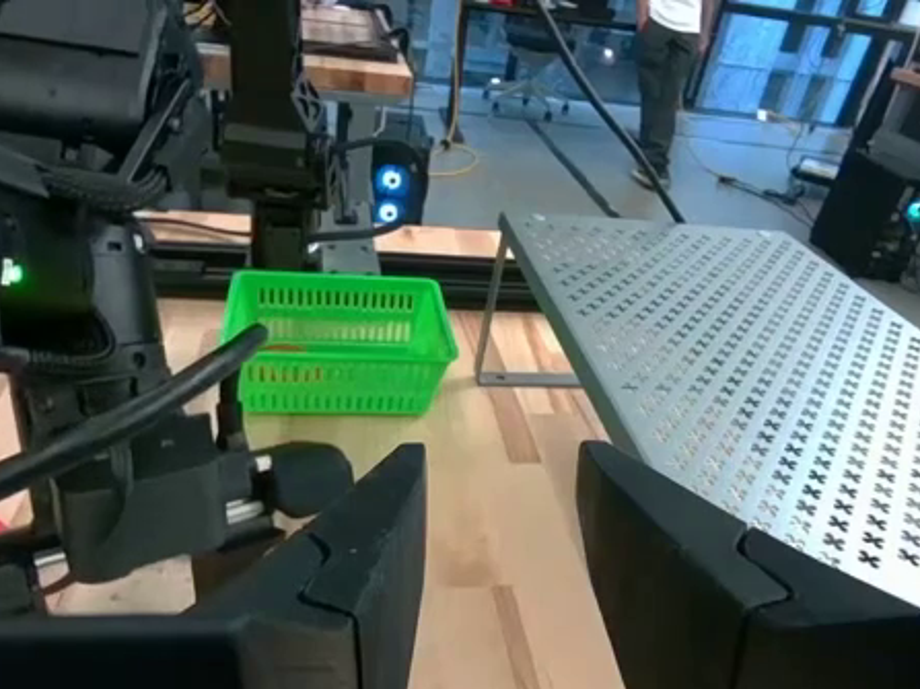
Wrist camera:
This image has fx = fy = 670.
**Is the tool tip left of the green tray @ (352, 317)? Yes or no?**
no

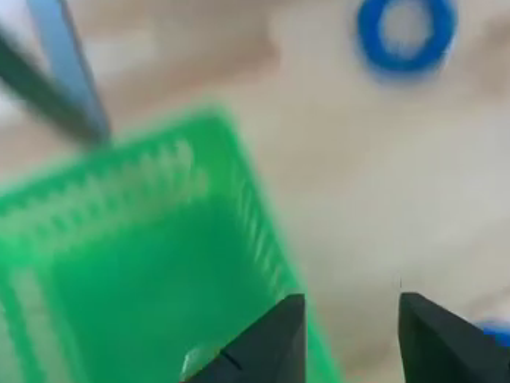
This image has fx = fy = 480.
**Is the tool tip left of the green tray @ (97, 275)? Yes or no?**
no

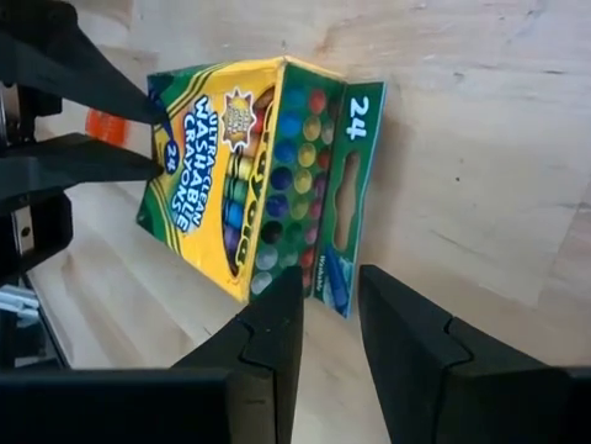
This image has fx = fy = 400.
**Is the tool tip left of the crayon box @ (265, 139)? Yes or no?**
no

